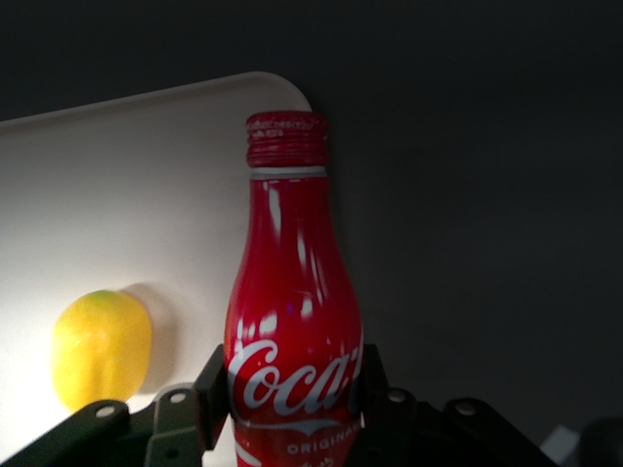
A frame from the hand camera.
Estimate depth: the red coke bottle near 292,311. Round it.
about 0.11 m
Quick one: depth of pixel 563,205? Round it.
about 0.24 m
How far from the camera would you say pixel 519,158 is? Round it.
about 0.23 m
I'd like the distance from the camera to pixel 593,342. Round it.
about 0.25 m
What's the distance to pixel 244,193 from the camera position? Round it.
about 0.25 m
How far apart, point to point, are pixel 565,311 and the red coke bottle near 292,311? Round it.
about 0.22 m
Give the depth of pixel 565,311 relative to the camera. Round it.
about 0.25 m
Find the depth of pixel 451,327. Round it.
about 0.25 m
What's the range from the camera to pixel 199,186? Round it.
about 0.25 m
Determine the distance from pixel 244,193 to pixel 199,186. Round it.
about 0.03 m
